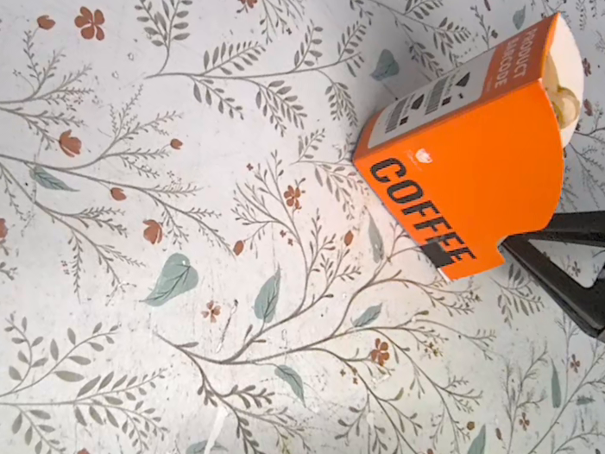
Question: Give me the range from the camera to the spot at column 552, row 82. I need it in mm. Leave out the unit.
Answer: 328

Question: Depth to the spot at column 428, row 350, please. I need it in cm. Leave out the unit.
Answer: 40.5

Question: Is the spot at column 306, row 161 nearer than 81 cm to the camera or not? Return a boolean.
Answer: True

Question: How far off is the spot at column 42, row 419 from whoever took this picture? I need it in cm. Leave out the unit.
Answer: 22.6

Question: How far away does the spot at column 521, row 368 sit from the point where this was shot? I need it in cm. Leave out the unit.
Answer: 47.2

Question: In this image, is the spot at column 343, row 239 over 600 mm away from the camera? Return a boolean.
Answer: False

